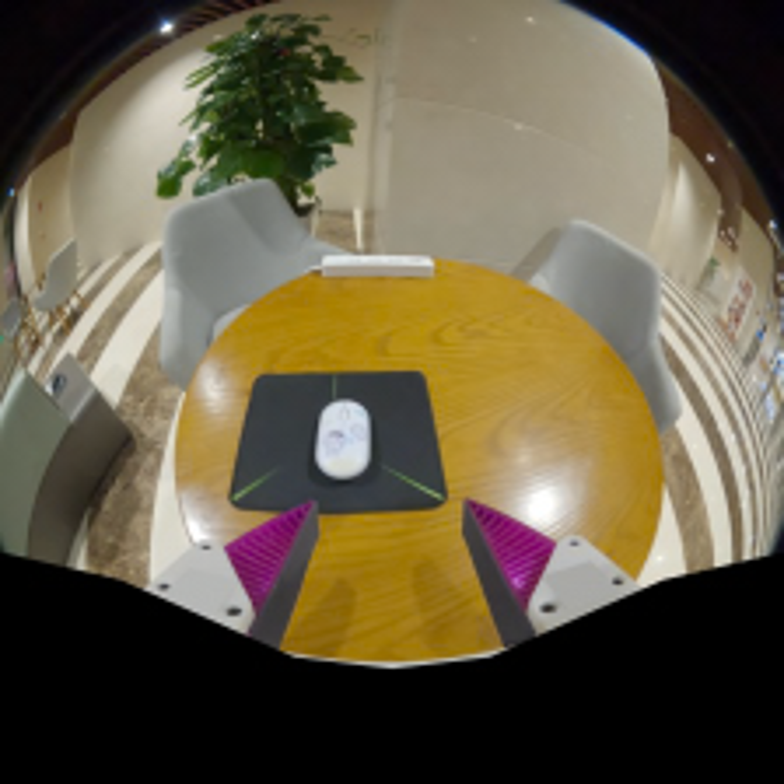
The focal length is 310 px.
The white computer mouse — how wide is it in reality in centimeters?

5.5 centimetres.

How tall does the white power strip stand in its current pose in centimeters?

2.9 centimetres.

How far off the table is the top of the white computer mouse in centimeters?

3.0 centimetres.

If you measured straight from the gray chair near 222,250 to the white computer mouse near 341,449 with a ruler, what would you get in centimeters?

98.6 centimetres.

